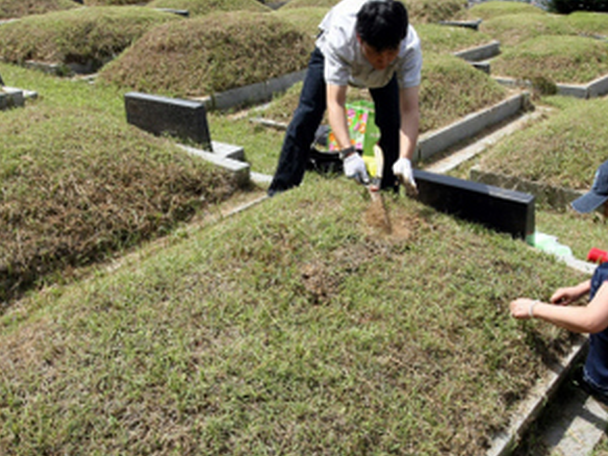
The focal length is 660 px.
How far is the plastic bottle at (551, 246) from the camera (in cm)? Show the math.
Edge pixels: (528, 238), (573, 253)
Physical size ≈ 30.7 cm
Apparent size = √((573 - 528)² + (253 - 238)²) = 47 px
Distance = focal length × physical size / apparent size = 660 × 30.7 / 47 = 431.1 cm
